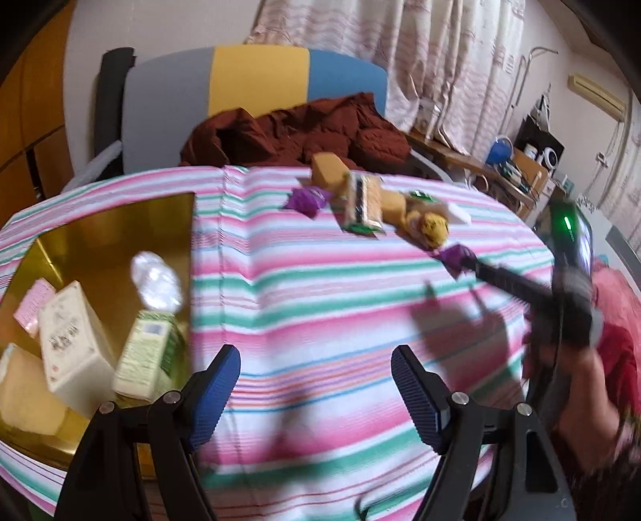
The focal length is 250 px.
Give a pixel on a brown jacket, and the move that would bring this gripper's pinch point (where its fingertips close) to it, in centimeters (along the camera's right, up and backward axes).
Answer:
[296, 132], offset (-7.0, 60.1, -68.9)

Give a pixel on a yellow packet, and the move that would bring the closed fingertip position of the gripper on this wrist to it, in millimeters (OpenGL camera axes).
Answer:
(430,228), offset (166, 108, -188)

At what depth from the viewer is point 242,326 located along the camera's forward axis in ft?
0.67

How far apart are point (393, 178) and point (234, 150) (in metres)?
0.39

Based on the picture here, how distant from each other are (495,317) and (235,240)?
0.35m

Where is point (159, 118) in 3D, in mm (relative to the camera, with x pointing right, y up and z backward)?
(-595, 620, -649)

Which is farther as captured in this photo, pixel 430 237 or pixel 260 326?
pixel 430 237

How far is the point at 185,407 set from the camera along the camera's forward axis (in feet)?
0.22

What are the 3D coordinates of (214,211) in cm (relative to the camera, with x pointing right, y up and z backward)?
(-13.9, 9.5, -31.2)

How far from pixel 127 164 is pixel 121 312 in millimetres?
916

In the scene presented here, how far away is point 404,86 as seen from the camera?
0.95m

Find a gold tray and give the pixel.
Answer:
[100,228]

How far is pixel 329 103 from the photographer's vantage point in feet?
2.42

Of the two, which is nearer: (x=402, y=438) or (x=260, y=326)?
(x=402, y=438)

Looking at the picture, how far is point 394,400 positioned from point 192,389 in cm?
15.8

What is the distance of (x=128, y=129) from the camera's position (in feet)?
2.03

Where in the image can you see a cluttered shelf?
(517, 164)

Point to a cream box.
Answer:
(74, 344)

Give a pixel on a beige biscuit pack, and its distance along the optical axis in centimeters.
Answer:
(362, 200), 32.8 centimeters

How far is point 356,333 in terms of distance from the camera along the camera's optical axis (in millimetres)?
216

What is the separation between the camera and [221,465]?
4.72 inches

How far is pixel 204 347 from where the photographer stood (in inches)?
7.16

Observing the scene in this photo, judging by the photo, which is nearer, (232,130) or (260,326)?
(260,326)
